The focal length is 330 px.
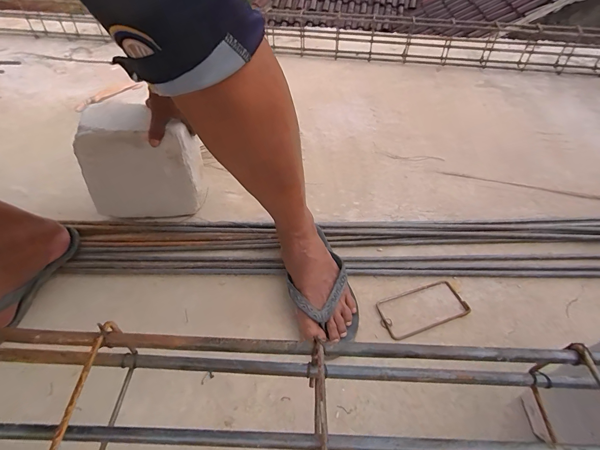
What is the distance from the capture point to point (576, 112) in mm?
1152

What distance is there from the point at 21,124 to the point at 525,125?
5.122ft

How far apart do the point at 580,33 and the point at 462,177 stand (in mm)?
1104

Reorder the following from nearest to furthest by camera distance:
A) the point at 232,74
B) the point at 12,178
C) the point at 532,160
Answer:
the point at 232,74
the point at 12,178
the point at 532,160

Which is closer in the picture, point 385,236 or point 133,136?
point 133,136

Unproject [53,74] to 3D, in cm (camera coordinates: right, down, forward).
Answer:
(-94.2, -57.6, 126.7)

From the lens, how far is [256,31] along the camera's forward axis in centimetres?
28.4

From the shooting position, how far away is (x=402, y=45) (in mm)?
1404

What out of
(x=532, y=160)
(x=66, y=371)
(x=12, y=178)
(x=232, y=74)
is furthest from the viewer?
(x=532, y=160)

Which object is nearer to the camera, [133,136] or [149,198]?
[133,136]

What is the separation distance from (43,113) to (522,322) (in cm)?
137.0

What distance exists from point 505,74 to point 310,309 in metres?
1.413

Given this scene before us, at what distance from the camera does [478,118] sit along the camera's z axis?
3.653 feet

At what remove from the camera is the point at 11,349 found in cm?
30.0

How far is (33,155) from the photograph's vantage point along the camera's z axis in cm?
88.7

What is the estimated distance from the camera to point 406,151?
0.932 m

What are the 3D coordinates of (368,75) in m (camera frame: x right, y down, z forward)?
(0.289, -0.629, 1.392)

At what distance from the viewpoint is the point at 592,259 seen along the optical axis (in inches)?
26.54

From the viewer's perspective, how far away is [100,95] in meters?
1.126

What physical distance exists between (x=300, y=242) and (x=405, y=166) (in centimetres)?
47.8

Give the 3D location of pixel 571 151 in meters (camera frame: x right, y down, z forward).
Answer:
(0.803, -0.216, 0.979)

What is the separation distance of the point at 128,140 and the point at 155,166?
0.063 m

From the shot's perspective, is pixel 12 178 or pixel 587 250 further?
pixel 12 178
